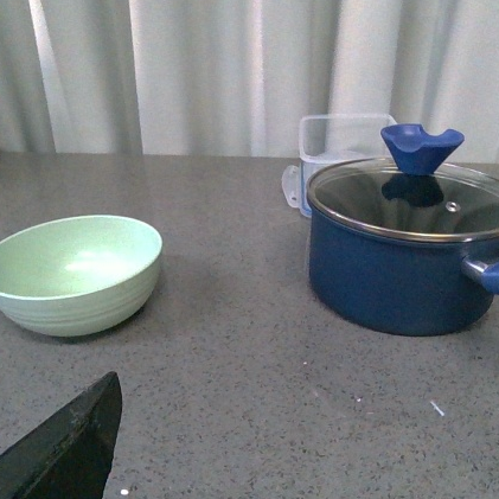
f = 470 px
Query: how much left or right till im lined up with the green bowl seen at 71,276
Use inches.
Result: 7 inches to the left
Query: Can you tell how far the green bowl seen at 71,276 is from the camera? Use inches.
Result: 17 inches
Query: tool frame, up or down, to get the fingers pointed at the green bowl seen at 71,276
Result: down
